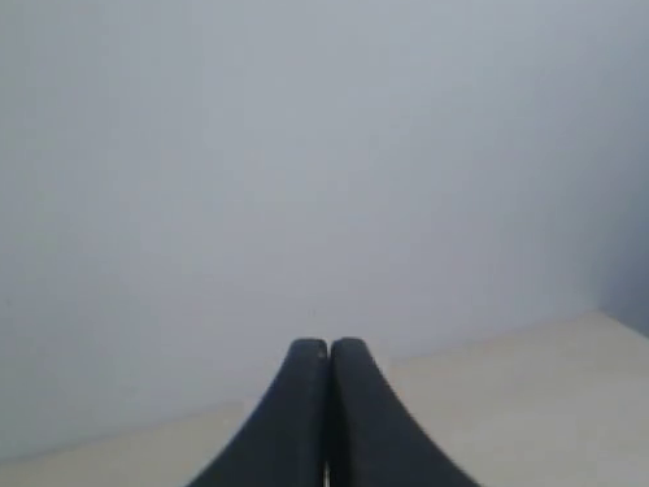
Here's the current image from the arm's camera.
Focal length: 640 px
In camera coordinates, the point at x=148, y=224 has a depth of 60.6 cm.
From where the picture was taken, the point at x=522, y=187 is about 66.9 cm away.
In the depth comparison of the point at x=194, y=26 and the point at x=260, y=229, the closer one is the point at x=194, y=26.
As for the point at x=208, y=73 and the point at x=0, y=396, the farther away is the point at x=0, y=396.
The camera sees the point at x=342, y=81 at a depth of 58.5 cm.
